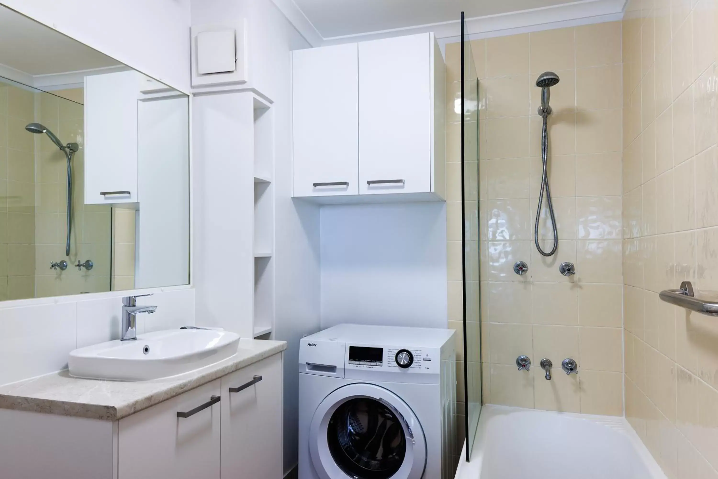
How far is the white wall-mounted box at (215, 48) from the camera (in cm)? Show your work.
Opposite edges: (219, 22), (219, 85)
True span ≈ 27.6 cm
Span in the image = 85 - 22 = 63 px
Focal length ≈ 470 px
Distance from the camera = focal length * true span / span in the image = 470 * 27.6 / 63 = 205.9 cm
